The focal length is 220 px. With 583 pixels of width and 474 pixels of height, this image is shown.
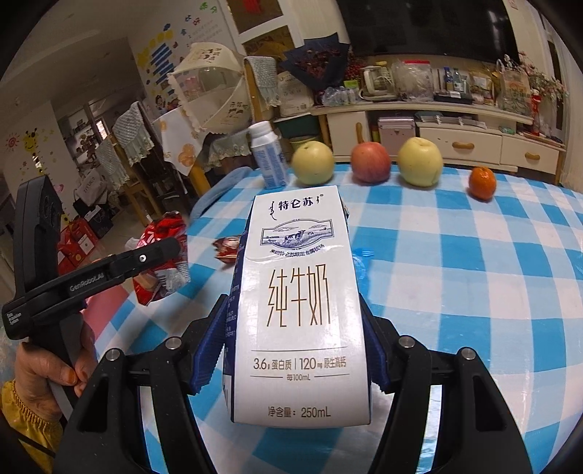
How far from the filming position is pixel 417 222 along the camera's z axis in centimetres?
26.3

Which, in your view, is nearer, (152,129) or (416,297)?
(416,297)

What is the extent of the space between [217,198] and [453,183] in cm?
50.0

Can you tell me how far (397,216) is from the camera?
28.3cm

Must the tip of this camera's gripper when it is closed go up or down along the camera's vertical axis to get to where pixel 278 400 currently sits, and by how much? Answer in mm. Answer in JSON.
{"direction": "down", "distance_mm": 22}

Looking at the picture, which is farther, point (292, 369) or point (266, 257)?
point (266, 257)

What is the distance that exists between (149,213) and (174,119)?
1.253m

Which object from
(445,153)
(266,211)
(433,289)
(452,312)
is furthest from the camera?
(445,153)

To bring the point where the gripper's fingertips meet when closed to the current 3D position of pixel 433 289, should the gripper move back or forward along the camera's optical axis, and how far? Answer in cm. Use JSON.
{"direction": "forward", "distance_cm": 5.7}

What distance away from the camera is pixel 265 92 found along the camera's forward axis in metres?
1.169

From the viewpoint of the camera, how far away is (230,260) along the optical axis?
0.951 ft

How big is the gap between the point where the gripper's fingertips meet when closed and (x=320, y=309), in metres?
0.042

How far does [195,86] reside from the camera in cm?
116.2

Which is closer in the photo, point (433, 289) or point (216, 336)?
point (216, 336)

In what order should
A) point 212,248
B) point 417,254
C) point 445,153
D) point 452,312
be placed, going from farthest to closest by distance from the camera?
point 445,153
point 212,248
point 417,254
point 452,312

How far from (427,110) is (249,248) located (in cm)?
138.9

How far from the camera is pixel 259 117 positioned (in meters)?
1.241

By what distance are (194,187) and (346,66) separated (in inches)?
50.57

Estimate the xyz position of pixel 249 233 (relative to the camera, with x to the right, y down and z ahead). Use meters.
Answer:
(-0.024, -0.005, 0.120)

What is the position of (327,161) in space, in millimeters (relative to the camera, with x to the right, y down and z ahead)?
(59, -140, 374)

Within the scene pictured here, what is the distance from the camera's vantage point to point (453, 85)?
2.804 feet

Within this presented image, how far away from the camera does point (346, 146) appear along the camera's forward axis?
1290 mm

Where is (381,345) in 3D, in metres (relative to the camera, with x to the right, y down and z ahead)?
(0.032, 0.038, 0.071)

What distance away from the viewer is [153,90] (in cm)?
180.7

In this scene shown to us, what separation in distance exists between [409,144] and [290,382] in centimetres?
35.7

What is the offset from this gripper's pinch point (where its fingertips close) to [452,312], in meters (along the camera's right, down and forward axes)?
(0.146, 0.029, 0.032)
